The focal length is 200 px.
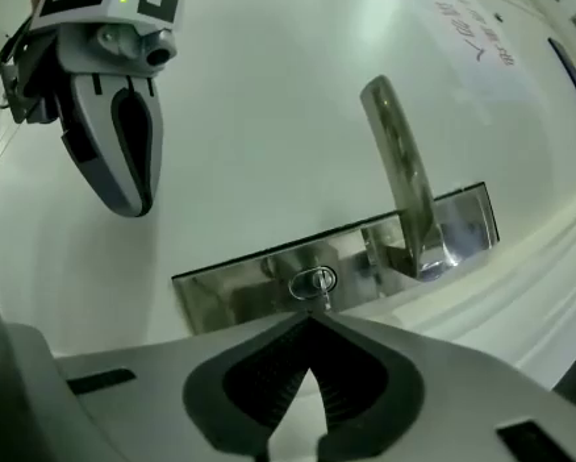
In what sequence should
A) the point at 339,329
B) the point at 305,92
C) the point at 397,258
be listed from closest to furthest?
the point at 339,329
the point at 397,258
the point at 305,92

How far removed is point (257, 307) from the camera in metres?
0.16

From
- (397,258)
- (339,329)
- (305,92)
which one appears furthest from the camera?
(305,92)

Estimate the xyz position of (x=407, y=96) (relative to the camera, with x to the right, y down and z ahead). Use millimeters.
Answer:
(116, -133, 152)

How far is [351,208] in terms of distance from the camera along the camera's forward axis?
16.1 cm

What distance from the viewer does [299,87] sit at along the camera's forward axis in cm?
16.0

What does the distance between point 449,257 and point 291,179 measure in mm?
160

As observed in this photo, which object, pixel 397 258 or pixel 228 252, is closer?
pixel 397 258

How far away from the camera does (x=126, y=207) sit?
126mm

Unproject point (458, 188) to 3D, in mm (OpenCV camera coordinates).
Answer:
(165, -40, 151)

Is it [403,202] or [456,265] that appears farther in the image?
[456,265]

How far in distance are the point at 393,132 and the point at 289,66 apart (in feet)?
0.45

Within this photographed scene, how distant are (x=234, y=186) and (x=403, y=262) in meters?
0.15

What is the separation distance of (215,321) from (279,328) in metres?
0.10

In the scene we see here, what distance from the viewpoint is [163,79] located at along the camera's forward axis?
6.66 inches

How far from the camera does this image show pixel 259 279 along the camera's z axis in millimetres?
161

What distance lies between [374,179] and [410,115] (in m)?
0.08

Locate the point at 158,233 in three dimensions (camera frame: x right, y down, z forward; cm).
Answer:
(-12.4, 0.4, 17.5)

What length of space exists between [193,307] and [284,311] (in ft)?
0.27

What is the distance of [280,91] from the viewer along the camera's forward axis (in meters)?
0.16

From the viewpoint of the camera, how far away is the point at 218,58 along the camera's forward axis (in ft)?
0.54

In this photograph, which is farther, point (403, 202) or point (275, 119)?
point (275, 119)

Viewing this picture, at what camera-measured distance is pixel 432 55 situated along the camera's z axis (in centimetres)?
14.6
